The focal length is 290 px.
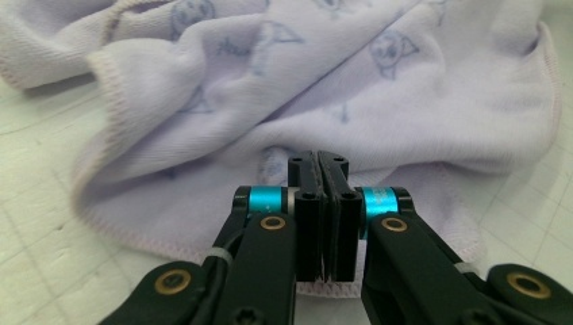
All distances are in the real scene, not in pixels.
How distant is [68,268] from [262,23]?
0.396 feet

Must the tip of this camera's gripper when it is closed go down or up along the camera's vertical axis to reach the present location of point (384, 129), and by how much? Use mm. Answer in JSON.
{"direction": "up", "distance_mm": 21}

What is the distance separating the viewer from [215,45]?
4.67 inches

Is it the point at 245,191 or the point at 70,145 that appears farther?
the point at 70,145

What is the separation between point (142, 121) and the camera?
0.092m

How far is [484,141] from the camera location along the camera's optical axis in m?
0.122

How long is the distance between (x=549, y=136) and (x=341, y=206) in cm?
13.3

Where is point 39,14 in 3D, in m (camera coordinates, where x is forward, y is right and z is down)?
(0.140, -0.118, -0.071)

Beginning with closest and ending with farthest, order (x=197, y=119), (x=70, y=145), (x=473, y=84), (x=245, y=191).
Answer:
(x=245, y=191) < (x=197, y=119) < (x=70, y=145) < (x=473, y=84)

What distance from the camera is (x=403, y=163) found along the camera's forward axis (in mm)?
115

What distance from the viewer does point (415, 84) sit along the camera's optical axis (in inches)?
5.60

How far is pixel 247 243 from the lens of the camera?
0.064 m

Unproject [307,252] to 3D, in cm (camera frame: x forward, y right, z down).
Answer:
(7.9, 0.6, 2.4)

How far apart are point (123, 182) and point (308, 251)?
67 mm

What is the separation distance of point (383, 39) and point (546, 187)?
109mm

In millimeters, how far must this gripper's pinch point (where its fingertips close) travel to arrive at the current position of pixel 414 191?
44

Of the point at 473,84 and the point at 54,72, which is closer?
the point at 54,72

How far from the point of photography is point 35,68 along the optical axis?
13.5 cm

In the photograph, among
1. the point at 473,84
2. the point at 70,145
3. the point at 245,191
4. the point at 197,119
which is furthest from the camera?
the point at 473,84

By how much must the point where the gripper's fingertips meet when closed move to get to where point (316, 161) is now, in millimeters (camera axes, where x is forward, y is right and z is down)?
(-14, 1, -8)

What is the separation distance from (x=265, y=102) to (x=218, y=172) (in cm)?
3.3

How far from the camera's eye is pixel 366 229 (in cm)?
7.9

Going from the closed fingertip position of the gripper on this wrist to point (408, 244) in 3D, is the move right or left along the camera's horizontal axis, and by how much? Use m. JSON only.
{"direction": "right", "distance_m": 0.017}

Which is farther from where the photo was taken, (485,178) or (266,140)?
(485,178)

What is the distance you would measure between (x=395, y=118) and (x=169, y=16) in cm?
10.1

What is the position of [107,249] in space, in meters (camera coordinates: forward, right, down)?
(0.109, -0.067, 0.033)

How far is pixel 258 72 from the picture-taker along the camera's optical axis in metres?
0.114
